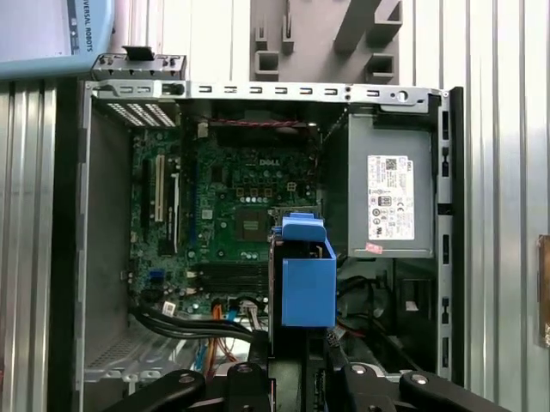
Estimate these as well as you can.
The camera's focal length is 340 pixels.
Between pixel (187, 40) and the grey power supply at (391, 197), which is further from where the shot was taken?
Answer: pixel (187, 40)
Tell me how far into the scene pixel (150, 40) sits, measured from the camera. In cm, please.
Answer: 46.8 centimetres
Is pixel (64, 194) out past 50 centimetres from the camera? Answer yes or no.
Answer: no
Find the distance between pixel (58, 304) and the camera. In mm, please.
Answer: 285 millimetres
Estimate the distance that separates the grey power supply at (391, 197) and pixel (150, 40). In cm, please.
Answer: 39.1 centimetres
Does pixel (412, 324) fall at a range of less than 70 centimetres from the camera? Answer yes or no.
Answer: yes
